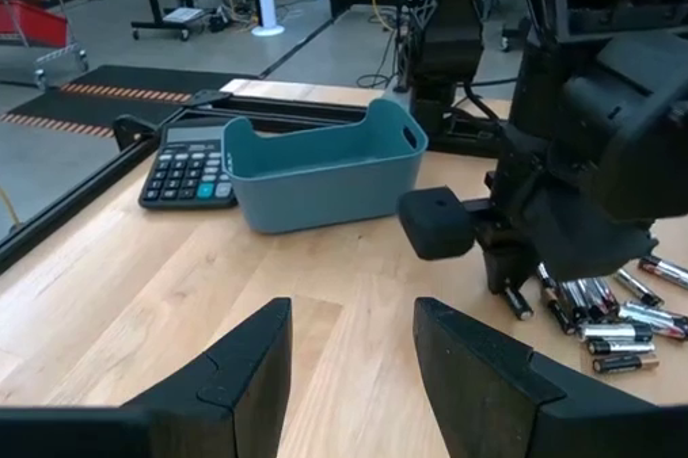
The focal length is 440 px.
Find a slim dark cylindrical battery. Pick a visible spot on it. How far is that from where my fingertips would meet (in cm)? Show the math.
Where the fingertips would meet: pixel (359, 321), depth ~ 11.0 cm
Slim dark cylindrical battery: pixel (615, 363), depth ~ 31.7 cm
Ahead = object depth - fingertip depth = 31.7 - 11.0 = 20.7 cm
Right of the fingertips ~ 20.6 cm
Down from the fingertips ~ 6.8 cm
Straight-line distance = sqrt(ahead**2 + right**2 + down**2) = sqrt(20.7**2 + 20.6**2 + 6.8**2) = 30.0 cm
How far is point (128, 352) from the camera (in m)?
0.364
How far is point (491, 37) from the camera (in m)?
3.519
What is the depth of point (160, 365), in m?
0.353
